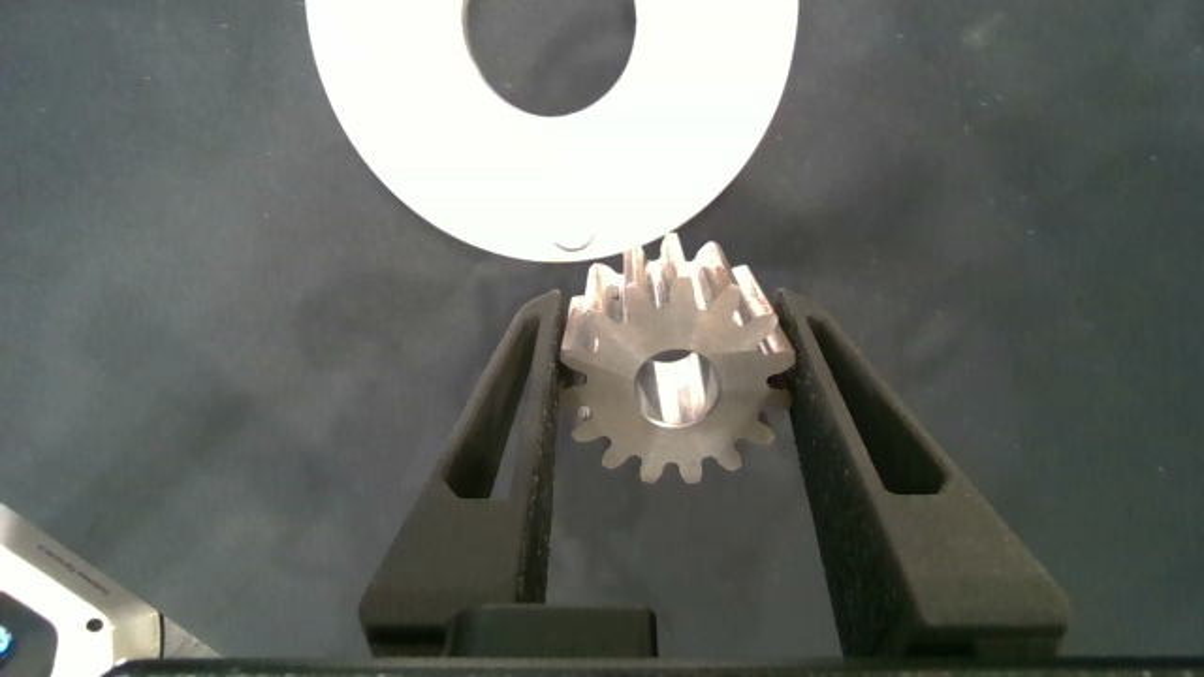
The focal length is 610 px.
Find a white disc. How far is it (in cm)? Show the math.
Position in the image: (570, 187)
Edge pixels: (345, 130), (764, 130)
Size in the image = 764 - 345 = 419 px
Physical size ≈ 12.8 cm
Distance = focal length · physical size / size in the image = 610 · 12.8 / 419 = 18.6 cm
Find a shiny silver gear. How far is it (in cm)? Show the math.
Position in the image: (674, 345)
Edge pixels: (571, 404), (777, 321)
Size in the image = √((777 - 571)² + (404 - 321)²) = 222 px
Physical size ≈ 3.9 cm
Distance = focal length · physical size / size in the image = 610 · 3.9 / 222 = 10.7 cm
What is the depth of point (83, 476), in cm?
24.7
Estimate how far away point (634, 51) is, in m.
0.176
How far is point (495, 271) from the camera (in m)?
0.208
